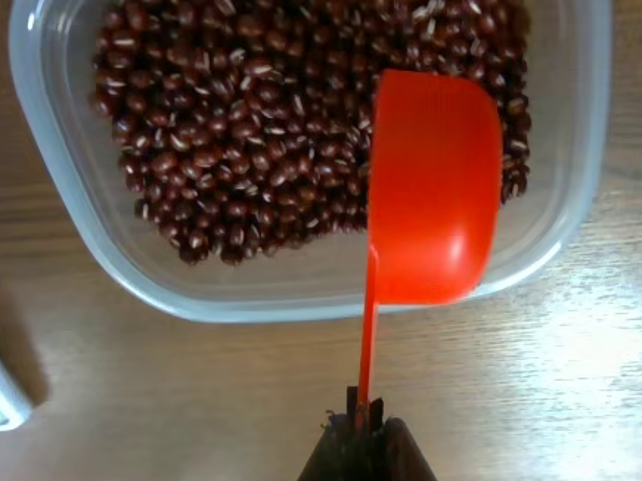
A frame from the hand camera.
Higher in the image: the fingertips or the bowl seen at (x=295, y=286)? the bowl seen at (x=295, y=286)
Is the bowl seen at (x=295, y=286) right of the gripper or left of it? left
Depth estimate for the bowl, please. 16.5 centimetres
